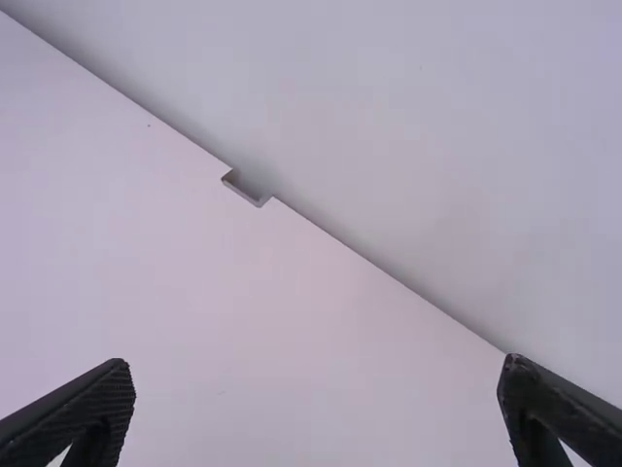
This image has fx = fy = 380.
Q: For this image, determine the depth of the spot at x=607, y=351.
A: 16.8 inches
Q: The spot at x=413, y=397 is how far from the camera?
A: 16.0 inches
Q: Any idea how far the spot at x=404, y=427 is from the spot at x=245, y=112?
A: 15.7 inches
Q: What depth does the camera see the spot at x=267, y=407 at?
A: 13.8 inches
